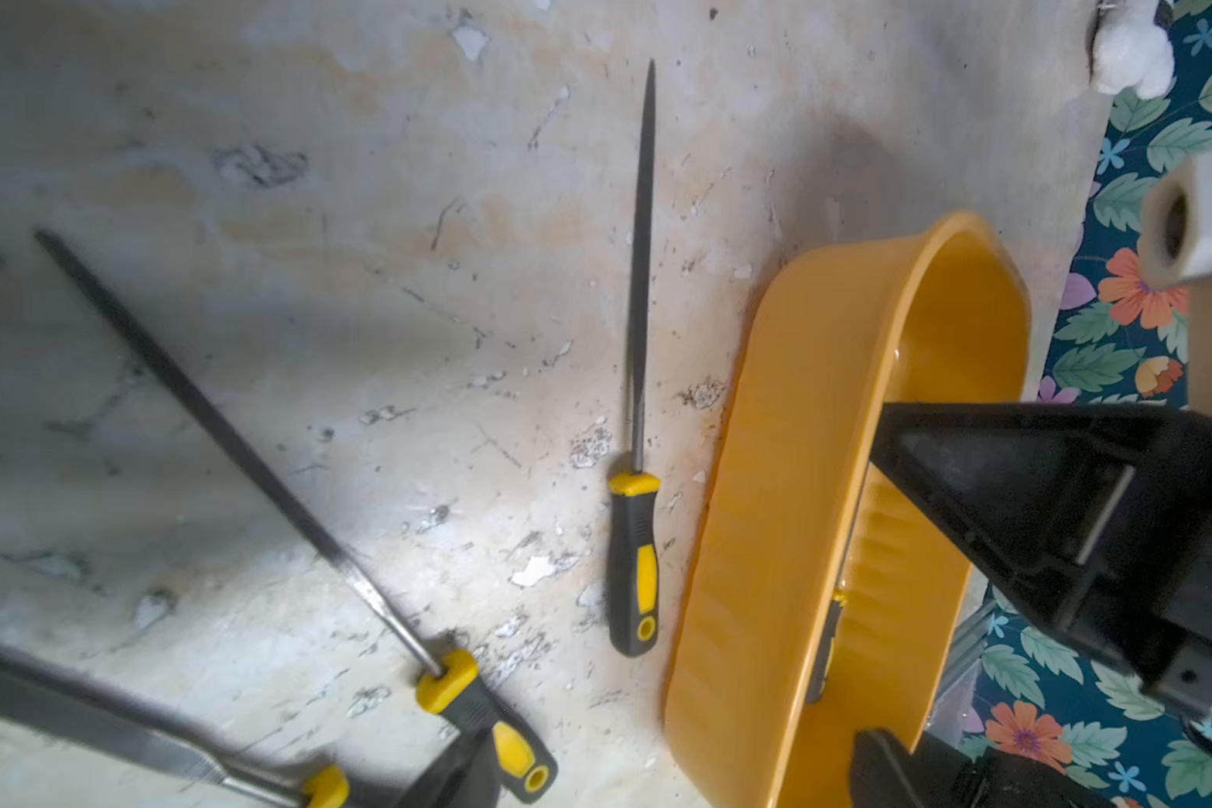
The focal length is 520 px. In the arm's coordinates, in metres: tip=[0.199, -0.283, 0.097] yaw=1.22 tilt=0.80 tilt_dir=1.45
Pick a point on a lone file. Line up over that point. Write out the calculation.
Lone file: at (634, 558)
Spot straight below the gripper: (479, 581)
Error right in the image ≈ 0.046 m
Error up in the image ≈ -0.004 m
Image right, in the arm's axes = (cos(yaw), sin(yaw)) = (cos(1.22), sin(1.22)) = (0.344, 0.939)
Image up, in the arm's axes = (-sin(yaw), cos(yaw)) = (-0.939, 0.344)
Move = error right * image right + error up * image up = 0.046 * (0.344, 0.939) + (-0.004) * (-0.939, 0.344) = (0.020, 0.042) m
Target = tip + move = (0.199, -0.283) + (0.020, 0.042) = (0.219, -0.241) m
Distance to move = sqrt(0.020^2 + 0.042^2) = 0.047 m
Already lined up (within 0.02 m)? 0.047 >= 0.02, so no
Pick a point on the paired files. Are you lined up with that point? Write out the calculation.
Paired files: at (455, 686)
Spot straight below the gripper: (479, 581)
Error right in the image ≈ -0.014 m
Error up in the image ≈ -0.020 m
Image right, in the arm's axes = (cos(yaw), sin(yaw)) = (cos(1.22), sin(1.22)) = (0.344, 0.939)
Image up, in the arm's axes = (-sin(yaw), cos(yaw)) = (-0.939, 0.344)
Move = error right * image right + error up * image up = -0.014 * (0.344, 0.939) + (-0.020) * (-0.939, 0.344) = (0.014, -0.020) m
Target = tip + move = (0.199, -0.283) + (0.014, -0.020) = (0.213, -0.303) m
Distance to move = sqrt(0.014^2 + (-0.020)^2) = 0.024 m
Lined up (within 0.02 m)? 0.024 >= 0.02, so no
